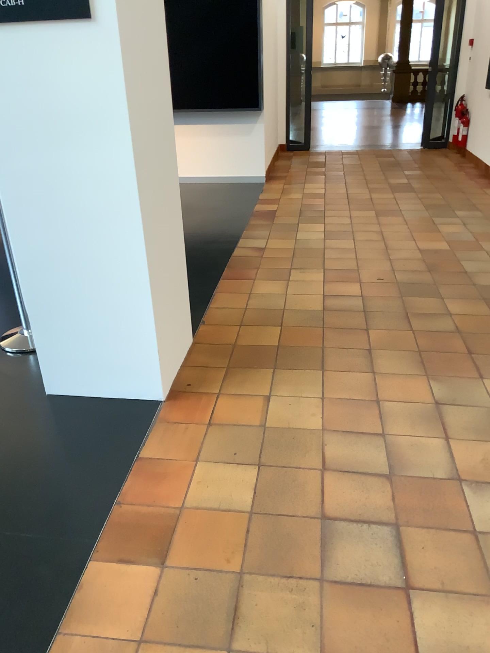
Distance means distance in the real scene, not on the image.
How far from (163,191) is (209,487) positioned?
133 centimetres

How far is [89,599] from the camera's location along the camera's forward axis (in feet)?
5.35

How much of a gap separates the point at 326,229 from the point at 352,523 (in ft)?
11.3

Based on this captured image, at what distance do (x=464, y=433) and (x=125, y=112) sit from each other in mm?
1853

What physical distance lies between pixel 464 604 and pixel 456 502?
408mm

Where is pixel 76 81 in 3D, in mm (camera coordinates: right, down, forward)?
(-609, -866, 1975)

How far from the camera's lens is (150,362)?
2.46 metres

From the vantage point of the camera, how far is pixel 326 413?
2.43 meters

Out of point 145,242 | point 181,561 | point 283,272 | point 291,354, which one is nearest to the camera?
point 181,561

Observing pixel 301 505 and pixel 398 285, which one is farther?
pixel 398 285

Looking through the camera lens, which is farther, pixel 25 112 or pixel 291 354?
pixel 291 354

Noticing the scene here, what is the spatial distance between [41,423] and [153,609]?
1.12m

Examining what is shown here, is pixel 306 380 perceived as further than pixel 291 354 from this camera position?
No

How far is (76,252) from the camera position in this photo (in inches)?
89.6

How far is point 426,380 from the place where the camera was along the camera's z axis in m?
2.65

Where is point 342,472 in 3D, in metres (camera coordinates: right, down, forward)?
(0.38, 0.59, 2.08)

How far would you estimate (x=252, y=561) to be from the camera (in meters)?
1.72

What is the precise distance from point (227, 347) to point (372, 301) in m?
1.08

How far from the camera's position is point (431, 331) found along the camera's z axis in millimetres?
3125

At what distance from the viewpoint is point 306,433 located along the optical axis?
2303 millimetres

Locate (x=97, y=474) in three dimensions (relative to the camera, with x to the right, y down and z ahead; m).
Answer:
(-0.57, 0.61, 2.12)

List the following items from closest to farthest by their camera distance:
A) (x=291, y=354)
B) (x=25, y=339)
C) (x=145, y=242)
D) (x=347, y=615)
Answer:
(x=347, y=615), (x=145, y=242), (x=291, y=354), (x=25, y=339)

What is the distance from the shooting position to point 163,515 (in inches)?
75.2
